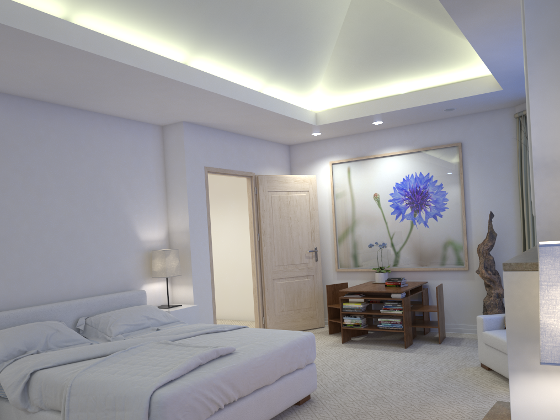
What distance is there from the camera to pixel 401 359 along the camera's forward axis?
183 inches

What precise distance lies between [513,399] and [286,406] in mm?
1984

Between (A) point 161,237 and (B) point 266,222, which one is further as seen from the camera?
(B) point 266,222

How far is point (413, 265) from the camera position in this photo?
5912 mm

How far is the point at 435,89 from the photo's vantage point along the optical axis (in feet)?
16.4

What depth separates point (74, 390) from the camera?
8.89 ft

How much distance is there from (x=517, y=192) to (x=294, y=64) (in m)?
2.77

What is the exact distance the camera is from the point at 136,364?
2897 millimetres

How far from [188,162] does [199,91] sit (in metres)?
1.15

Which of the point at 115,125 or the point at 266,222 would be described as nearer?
the point at 115,125

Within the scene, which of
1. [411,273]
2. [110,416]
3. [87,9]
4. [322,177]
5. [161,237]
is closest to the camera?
[110,416]

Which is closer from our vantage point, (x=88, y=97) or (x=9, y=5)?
(x=9, y=5)

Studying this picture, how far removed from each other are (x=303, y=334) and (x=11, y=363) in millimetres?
1994

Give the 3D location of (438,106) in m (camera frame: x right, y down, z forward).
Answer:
(1.64, -1.07, 5.14)

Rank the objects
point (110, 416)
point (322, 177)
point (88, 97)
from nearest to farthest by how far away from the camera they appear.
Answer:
point (110, 416) < point (88, 97) < point (322, 177)

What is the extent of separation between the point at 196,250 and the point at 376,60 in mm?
2680

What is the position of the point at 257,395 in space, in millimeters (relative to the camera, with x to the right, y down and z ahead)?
(-143, 1170, 3025)

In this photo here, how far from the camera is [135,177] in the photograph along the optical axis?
4919 millimetres

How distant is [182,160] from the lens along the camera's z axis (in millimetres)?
5133

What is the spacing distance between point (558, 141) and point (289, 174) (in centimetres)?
532

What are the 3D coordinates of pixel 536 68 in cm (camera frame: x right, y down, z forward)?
(84, -46, 163)

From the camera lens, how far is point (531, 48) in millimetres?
1635

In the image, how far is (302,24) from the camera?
14.6ft
